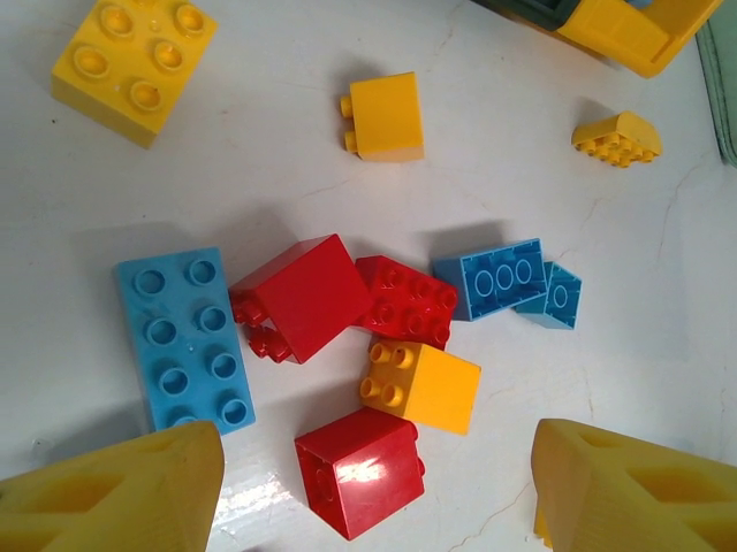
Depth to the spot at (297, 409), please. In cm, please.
18.8 cm
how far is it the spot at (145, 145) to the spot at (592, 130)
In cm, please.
27.7 cm
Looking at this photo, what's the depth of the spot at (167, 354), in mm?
143 mm
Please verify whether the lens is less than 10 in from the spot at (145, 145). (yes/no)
yes
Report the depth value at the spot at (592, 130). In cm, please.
30.3 cm
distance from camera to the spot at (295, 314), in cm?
15.6 cm
